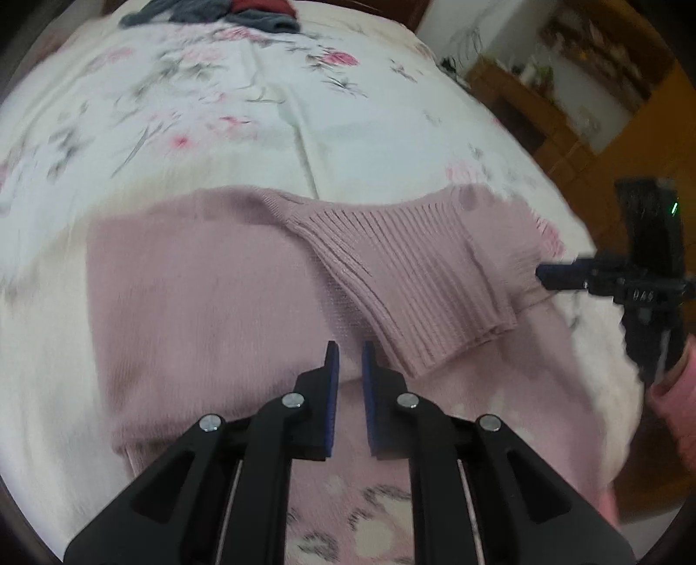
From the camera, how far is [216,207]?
18.0 cm

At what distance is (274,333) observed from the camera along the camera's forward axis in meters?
0.152

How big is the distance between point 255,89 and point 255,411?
38.7 centimetres

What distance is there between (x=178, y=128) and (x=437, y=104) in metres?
0.512

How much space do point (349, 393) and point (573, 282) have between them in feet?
0.612

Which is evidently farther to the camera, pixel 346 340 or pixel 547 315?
pixel 547 315

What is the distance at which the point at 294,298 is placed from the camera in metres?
0.170

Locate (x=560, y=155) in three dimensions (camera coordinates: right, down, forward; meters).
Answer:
(1.299, -0.807, 1.110)

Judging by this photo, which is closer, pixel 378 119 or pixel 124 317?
pixel 124 317

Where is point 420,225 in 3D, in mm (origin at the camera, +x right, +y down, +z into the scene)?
(63, -54, 229)

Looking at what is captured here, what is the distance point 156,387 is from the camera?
107mm

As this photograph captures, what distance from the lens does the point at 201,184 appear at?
185mm

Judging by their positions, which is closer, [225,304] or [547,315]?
[225,304]

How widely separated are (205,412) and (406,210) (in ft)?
0.725

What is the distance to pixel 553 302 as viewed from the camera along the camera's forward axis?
0.889ft

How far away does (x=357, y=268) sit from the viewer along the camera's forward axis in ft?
0.575

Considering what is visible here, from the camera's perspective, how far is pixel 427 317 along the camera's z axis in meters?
0.174

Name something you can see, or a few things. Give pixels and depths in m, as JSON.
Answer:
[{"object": "flowered bedspread", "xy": [244, 113], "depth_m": 0.245}, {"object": "pink sweater", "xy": [209, 296], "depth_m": 0.146}, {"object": "ribbed collar", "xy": [417, 278], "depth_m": 0.191}]
